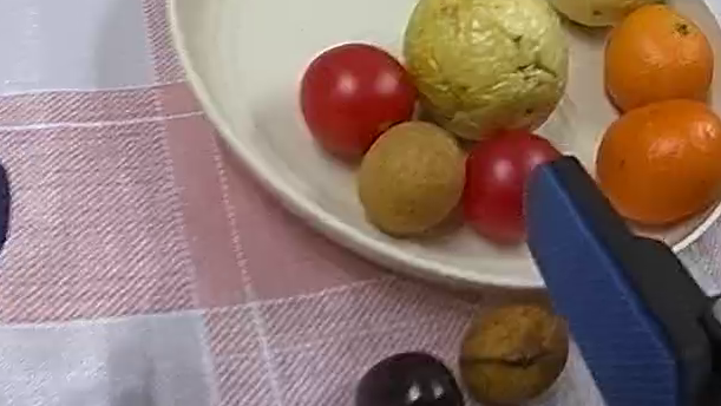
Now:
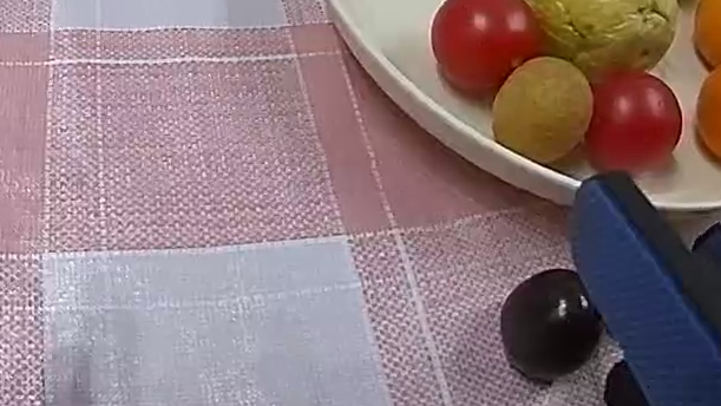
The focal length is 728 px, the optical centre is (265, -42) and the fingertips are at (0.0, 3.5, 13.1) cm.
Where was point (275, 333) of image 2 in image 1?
out of view
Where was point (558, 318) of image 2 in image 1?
[412, 403]
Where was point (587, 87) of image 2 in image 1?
[457, 155]
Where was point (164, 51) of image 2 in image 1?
[30, 117]
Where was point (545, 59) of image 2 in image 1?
[413, 125]
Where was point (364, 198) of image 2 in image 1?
[222, 270]
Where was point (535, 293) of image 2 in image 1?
[389, 377]
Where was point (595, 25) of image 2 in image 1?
[470, 85]
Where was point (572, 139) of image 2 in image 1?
[441, 210]
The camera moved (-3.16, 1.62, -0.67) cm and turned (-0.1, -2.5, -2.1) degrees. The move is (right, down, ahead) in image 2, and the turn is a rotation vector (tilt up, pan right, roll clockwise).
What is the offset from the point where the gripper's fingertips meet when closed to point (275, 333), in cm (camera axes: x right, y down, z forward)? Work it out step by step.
In image 1: out of view, so can't triangulate
Depth by eye: about 14.6 cm
Right of the camera: about 0.2 cm
Down from the camera: about 8.3 cm
Offset = (right, down, depth) - fingertips = (0.2, 8.3, 14.6) - (0.0, 3.5, 13.1) = (0.2, 4.8, 1.5) cm
Between the fingers? no
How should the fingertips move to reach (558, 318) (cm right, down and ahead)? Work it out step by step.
In image 1: (412, 403)
Lens distortion: too large to triangulate
Depth by eye: about 13.3 cm
Right of the camera: about 6.3 cm
Down from the camera: about 7.7 cm
Offset = (right, down, depth) - fingertips = (6.3, 7.7, 13.3) - (0.0, 3.5, 13.1) = (6.3, 4.2, 0.2) cm
Between the fingers? no
